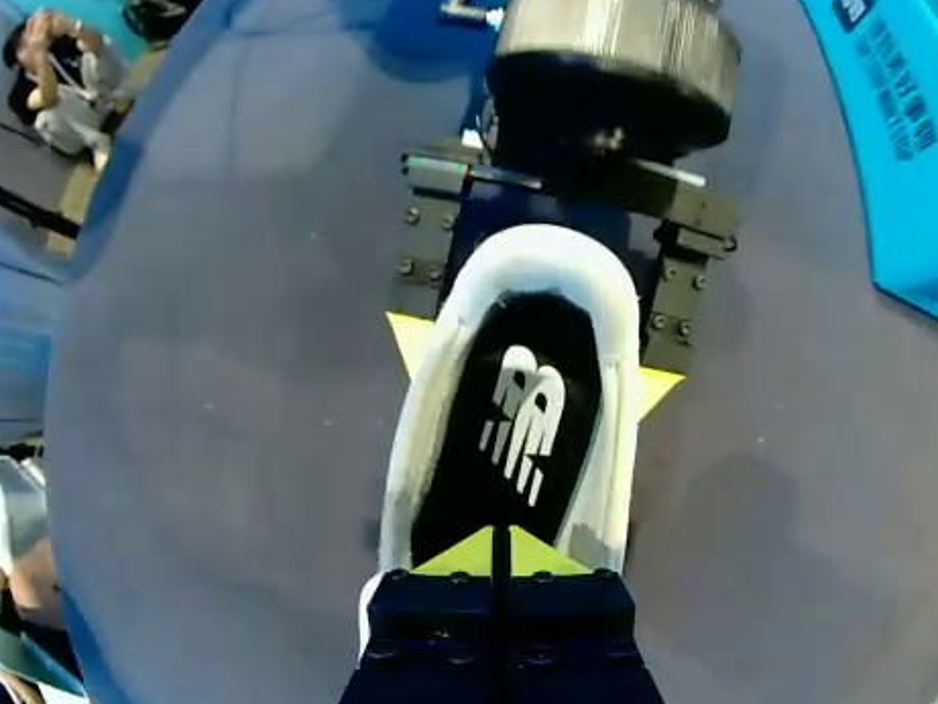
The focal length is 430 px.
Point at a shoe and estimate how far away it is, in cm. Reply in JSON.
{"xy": [517, 426], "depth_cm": 16.9}
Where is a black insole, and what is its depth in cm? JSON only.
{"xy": [471, 497], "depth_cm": 16.6}
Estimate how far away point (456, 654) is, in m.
0.068
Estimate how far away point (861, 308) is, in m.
0.210
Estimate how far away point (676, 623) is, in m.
0.198
